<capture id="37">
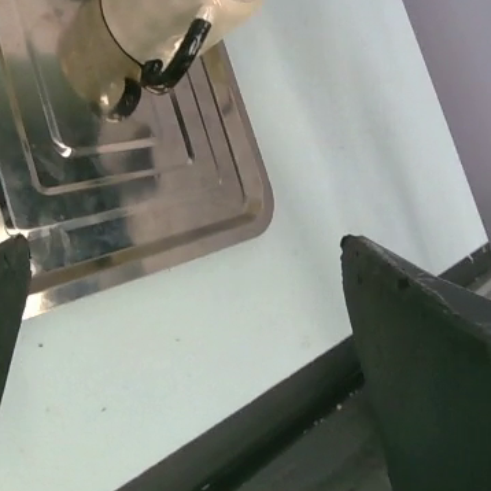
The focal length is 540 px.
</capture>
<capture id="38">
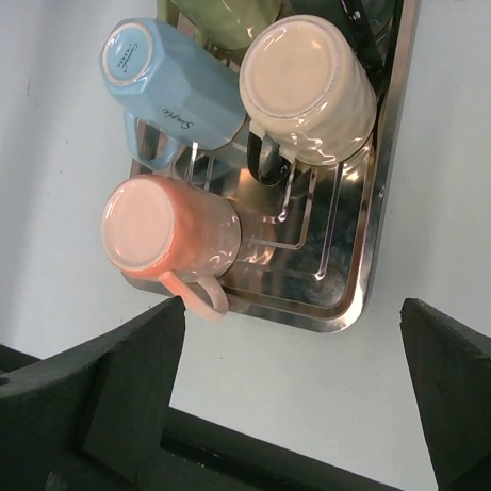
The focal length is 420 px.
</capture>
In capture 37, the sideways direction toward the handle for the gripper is left.
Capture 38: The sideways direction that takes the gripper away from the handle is right.
